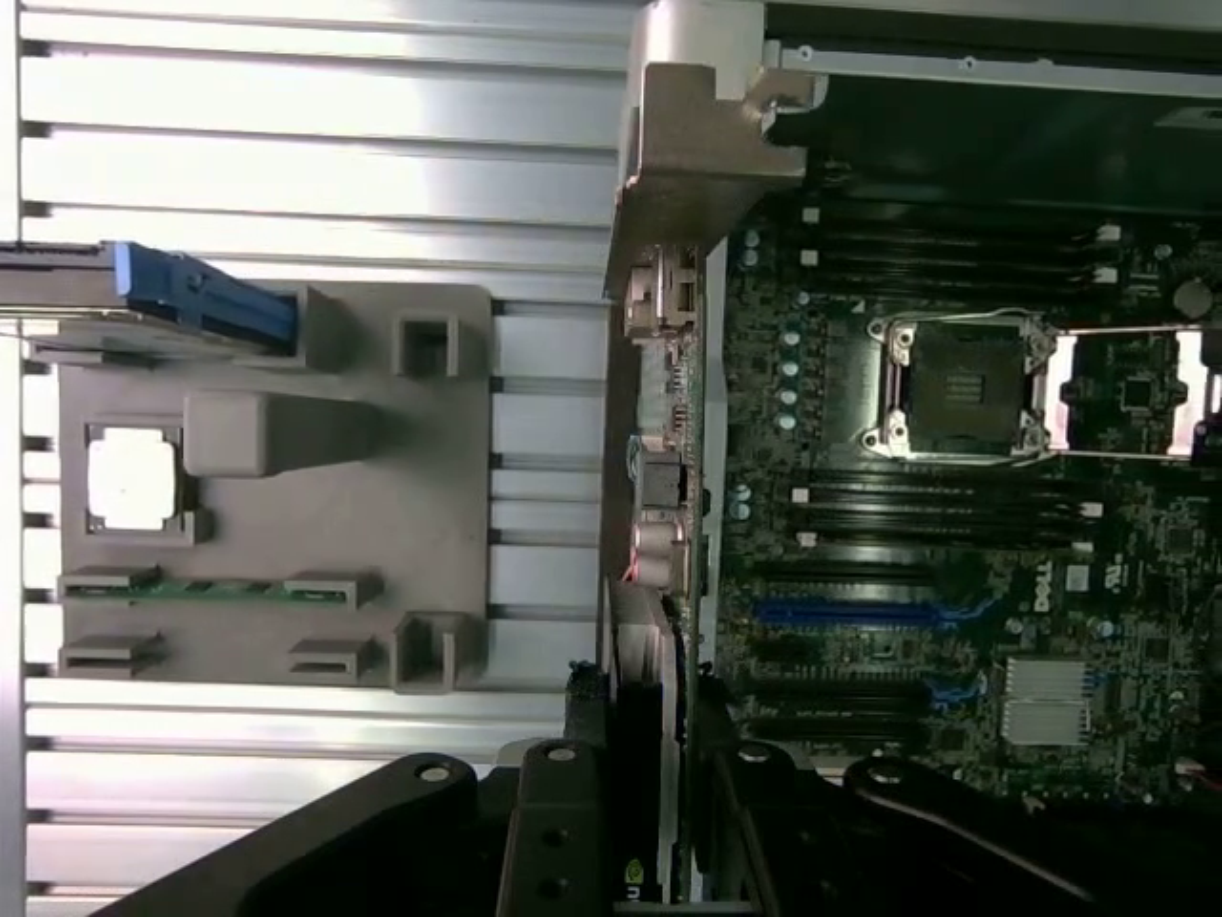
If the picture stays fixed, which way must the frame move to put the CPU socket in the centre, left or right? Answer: right
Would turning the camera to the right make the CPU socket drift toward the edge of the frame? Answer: no
